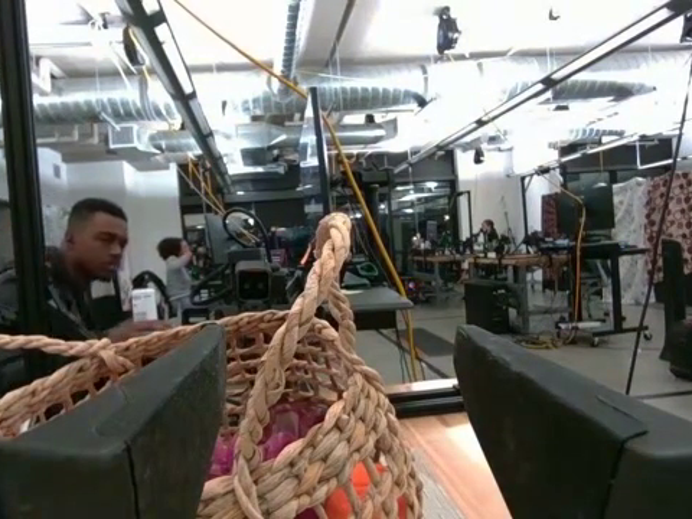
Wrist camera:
Seen from the camera, the spot at <378, 304> lies at a depth of 1135 mm.
Seen from the camera, the spot at <388, 454> lies at a depth of 266 mm.
Relative to the camera, the spot at <90, 472> sits at a depth of 47 mm.
In terms of distance to the camera, between the spot at <506, 392> and the spot at <646, 362> the larger belongs to the spot at <646, 362>.
The additional distance from the camera to the spot at <593, 260>, beyond the spot at <551, 489>, is 4549 mm.
